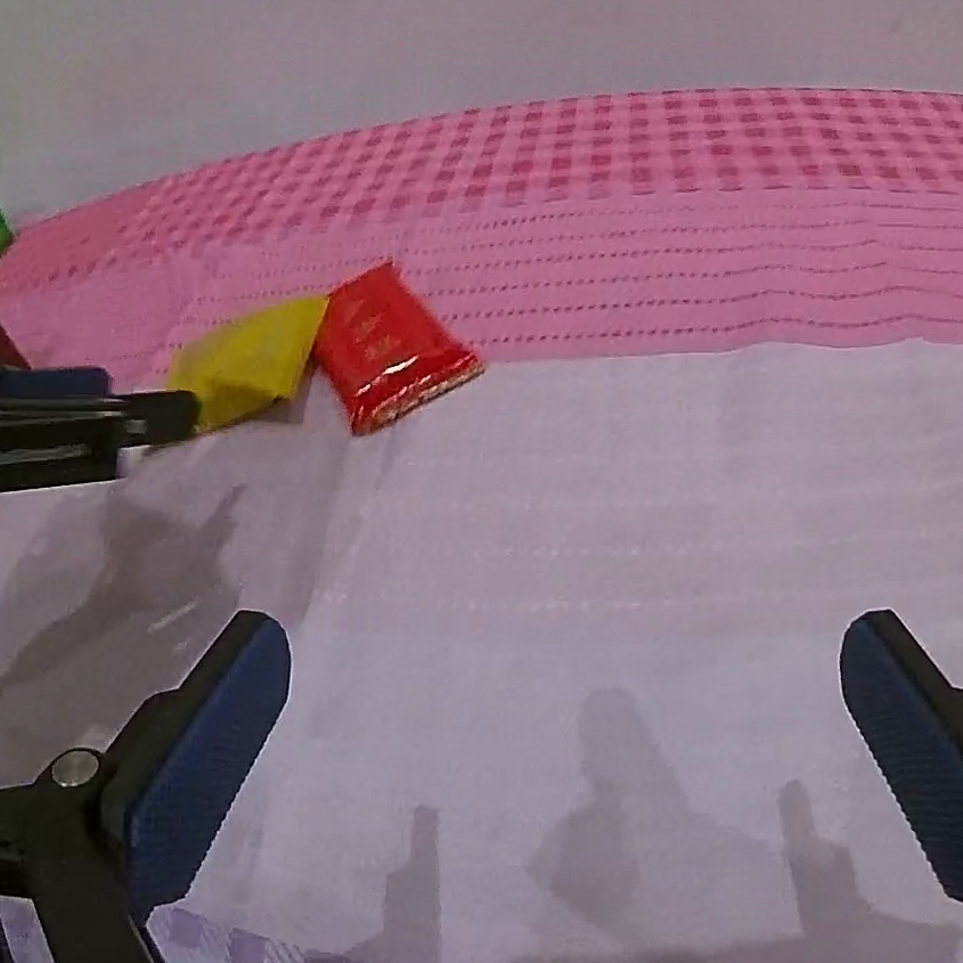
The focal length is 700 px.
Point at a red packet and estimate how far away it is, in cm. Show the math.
Pixel: (386, 352)
Edges: (326, 374), (433, 317)
Span in pixels = √((433 − 326)² + (374 − 317)²) = 121 px
Actual span ≈ 5.5 cm
Distance = focal length × actual span / span in pixels = 700 × 5.5 / 121 = 31.8 cm
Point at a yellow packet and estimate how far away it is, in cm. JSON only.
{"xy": [247, 362], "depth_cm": 30.6}
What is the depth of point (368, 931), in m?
0.156
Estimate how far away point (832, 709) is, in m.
0.186
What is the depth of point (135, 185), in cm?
56.3
